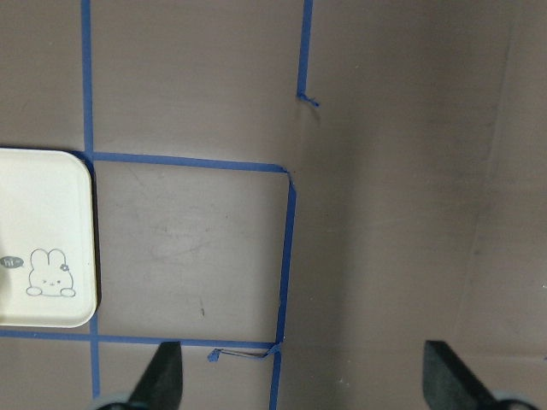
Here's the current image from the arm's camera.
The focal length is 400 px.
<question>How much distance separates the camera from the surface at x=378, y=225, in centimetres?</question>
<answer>around 49.5 cm</answer>
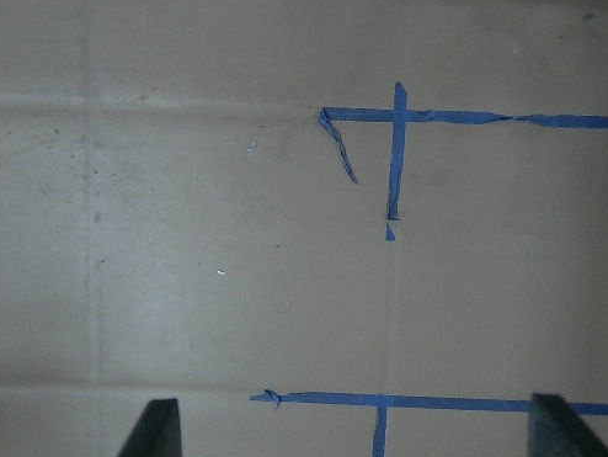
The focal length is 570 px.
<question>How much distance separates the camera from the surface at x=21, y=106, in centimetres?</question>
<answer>around 46.2 cm</answer>
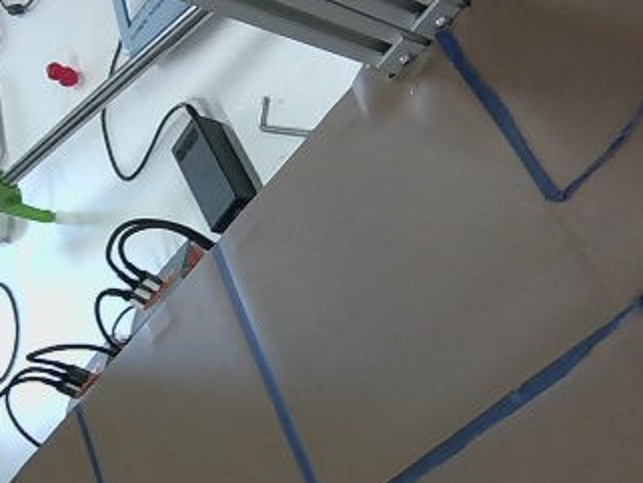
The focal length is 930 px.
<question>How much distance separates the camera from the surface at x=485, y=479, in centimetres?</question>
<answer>around 52.2 cm</answer>
